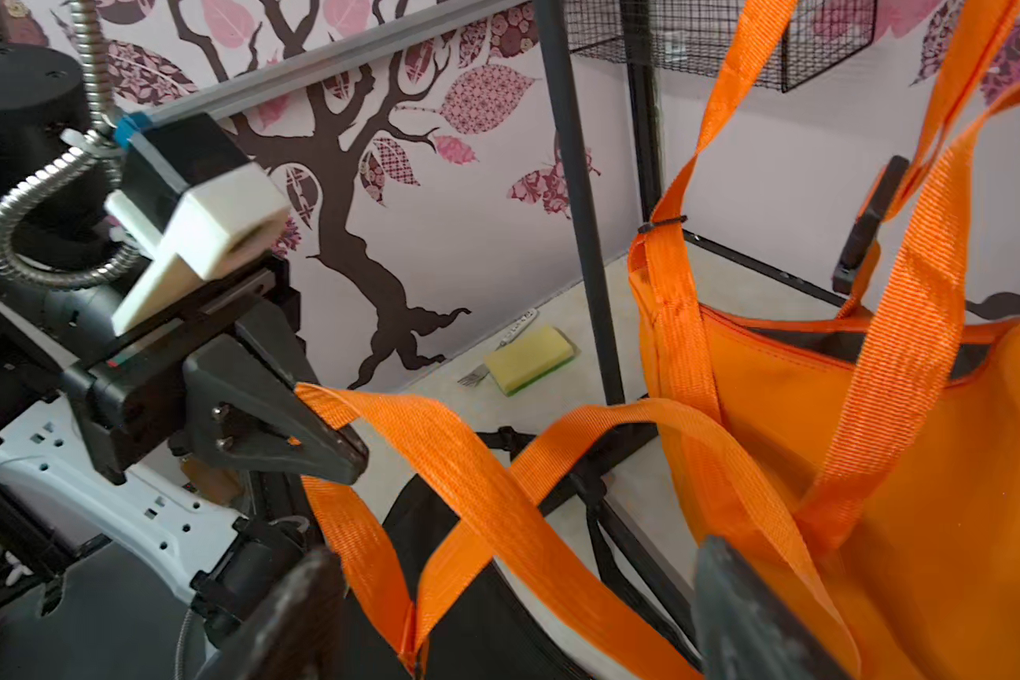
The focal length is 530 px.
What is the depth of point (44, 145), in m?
0.20
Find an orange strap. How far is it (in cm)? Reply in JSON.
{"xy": [922, 328], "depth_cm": 18.9}
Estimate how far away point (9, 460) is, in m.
0.40
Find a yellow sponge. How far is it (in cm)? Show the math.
Pixel: (517, 364)
Edges: (493, 378), (564, 337)
Apparent span = sqrt((564 - 493)^2 + (378 - 337)^2) = 82 px
True span: about 11.9 cm
Depth = focal length * true span / apparent span = 530 * 11.9 / 82 = 76.9 cm
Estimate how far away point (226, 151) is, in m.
0.18
